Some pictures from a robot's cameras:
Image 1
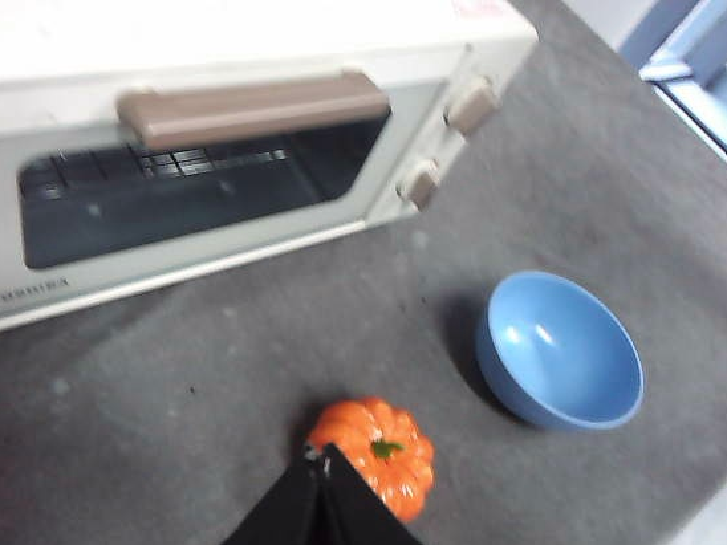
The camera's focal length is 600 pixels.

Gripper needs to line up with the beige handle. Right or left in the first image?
left
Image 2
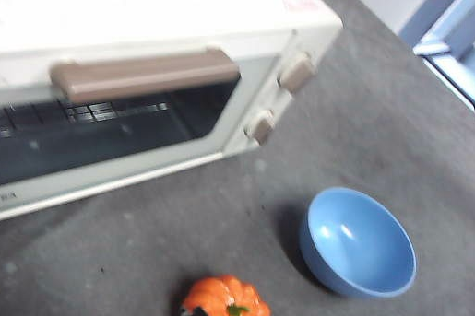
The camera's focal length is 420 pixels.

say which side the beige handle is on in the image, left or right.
left
